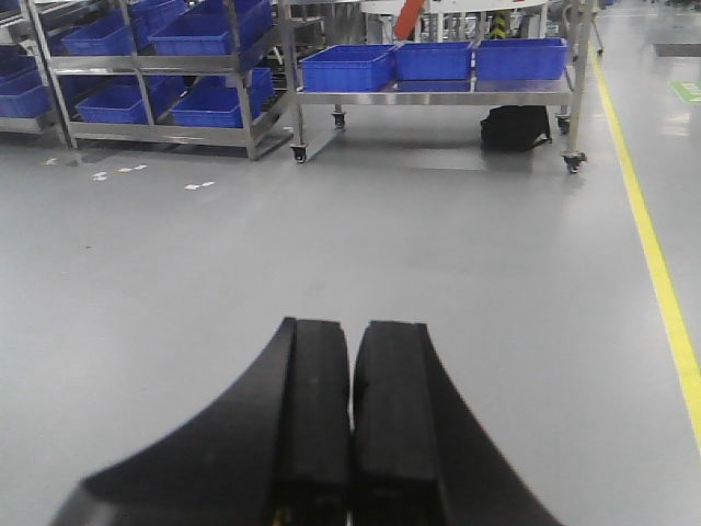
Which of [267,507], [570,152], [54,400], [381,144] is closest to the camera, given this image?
[267,507]

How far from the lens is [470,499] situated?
0.224ft

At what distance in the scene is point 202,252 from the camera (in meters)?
2.08

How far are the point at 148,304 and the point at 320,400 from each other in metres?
1.81

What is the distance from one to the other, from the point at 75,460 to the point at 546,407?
108.7cm

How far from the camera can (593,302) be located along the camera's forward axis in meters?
1.63

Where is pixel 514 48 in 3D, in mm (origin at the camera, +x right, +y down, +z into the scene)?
(898, -970, 2767)

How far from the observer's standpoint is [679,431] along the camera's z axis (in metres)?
1.20

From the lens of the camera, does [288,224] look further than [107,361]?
Yes

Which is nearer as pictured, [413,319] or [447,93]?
[413,319]

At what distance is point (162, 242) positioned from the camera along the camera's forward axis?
7.160ft

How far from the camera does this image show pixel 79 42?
3.06m

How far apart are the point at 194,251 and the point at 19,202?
1185 mm

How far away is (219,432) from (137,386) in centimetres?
149.3

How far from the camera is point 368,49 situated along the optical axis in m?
3.12

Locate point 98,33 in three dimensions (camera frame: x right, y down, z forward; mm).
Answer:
(-1428, -1230, 3255)

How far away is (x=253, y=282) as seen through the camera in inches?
73.25

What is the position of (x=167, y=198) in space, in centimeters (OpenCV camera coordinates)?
(-81.6, -19.4, 259.7)

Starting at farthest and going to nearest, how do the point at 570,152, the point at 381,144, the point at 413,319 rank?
the point at 381,144, the point at 570,152, the point at 413,319

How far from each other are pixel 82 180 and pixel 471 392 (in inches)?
94.48

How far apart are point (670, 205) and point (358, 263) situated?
1311 mm

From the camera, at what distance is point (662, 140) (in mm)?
2884
